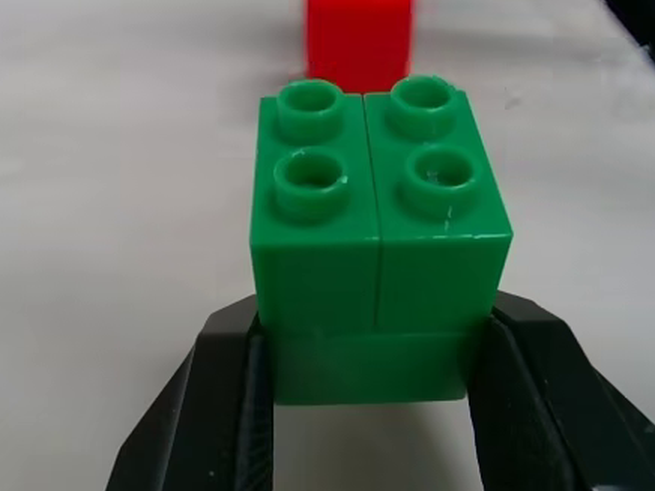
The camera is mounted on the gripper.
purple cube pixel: Not in this picture.
green cube in view: Yep.
estimated depth of the red cube: 162 mm.
